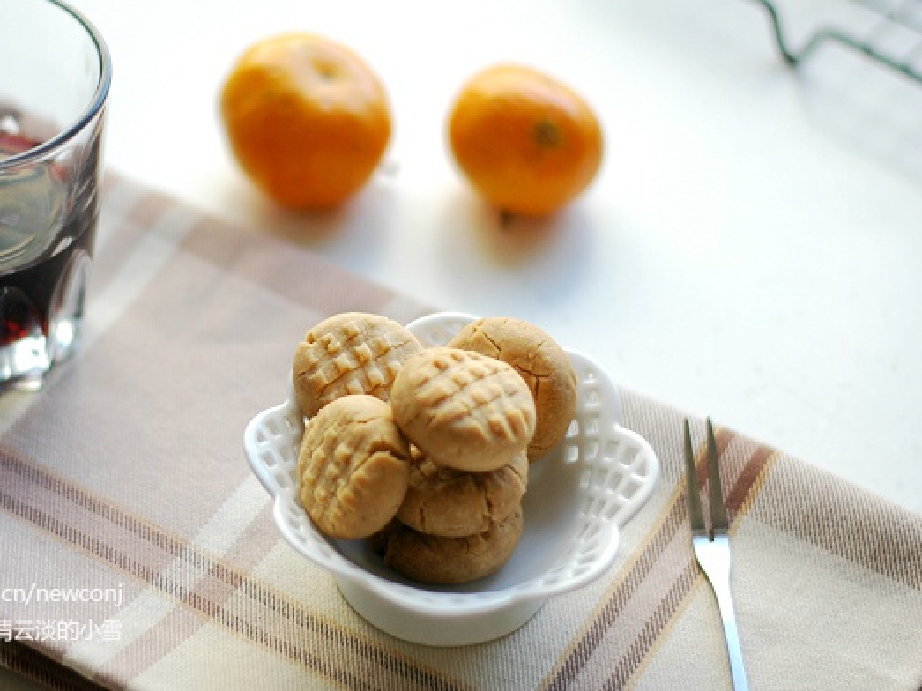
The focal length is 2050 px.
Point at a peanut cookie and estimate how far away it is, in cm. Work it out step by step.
Location: (464, 408)
Edges: (395, 379), (531, 438)
Apparent size = sqrt((531 - 395)^2 + (438 - 379)^2) = 148 px
Real size ≈ 3.5 cm
Distance = focal length * real size / apparent size = 2050 * 3.5 / 148 = 48.5 cm
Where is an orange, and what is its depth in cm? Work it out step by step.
Location: (305, 118)
Edges: (260, 43), (349, 196)
Apparent size = sqrt((349 - 260)^2 + (196 - 43)^2) = 177 px
Real size ≈ 5.6 cm
Distance = focal length * real size / apparent size = 2050 * 5.6 / 177 = 64.9 cm
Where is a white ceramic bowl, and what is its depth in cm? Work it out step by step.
Location: (547, 538)
Edges: (289, 542), (653, 489)
Apparent size = sqrt((653 - 289)^2 + (542 - 489)^2) = 368 px
Real size ≈ 9.4 cm
Distance = focal length * real size / apparent size = 2050 * 9.4 / 368 = 52.4 cm
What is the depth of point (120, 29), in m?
0.76
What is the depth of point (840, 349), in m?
0.64
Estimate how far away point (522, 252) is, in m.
0.67
